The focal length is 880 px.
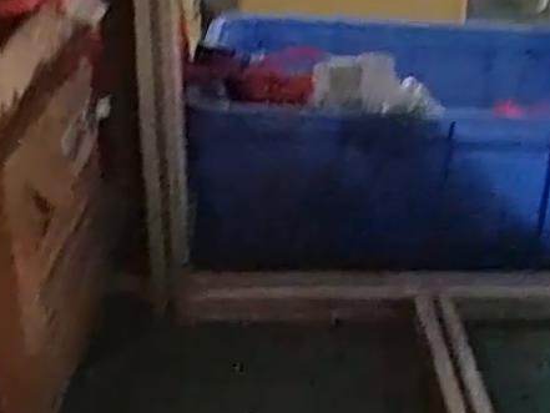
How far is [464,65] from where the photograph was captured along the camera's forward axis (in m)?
1.460

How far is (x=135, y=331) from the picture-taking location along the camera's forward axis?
91.5cm

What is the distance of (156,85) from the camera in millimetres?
885

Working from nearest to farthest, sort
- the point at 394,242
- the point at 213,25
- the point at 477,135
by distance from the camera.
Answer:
the point at 477,135 < the point at 394,242 < the point at 213,25

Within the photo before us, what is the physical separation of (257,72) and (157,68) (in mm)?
265

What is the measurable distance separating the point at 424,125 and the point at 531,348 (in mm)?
298

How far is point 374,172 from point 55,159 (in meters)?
0.505

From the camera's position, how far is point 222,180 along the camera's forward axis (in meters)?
1.185

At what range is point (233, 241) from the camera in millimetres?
1258

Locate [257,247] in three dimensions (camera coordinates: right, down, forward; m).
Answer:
(-0.025, 0.059, 1.256)

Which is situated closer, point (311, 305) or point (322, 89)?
point (311, 305)

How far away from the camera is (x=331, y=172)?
1.137 metres

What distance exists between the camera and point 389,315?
912 millimetres

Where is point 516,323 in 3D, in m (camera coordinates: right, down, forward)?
(0.265, 0.128, 0.943)

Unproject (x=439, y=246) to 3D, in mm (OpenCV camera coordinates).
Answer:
(229, 55, 1205)

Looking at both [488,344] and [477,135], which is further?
[477,135]

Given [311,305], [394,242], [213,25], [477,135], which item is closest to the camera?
[311,305]

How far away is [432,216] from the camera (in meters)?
1.173

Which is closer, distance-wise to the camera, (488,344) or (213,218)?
(488,344)

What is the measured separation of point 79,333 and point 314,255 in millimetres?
439

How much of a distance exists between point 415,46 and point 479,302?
611 mm

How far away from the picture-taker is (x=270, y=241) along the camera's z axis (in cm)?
124.4

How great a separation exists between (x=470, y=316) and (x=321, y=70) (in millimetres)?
333
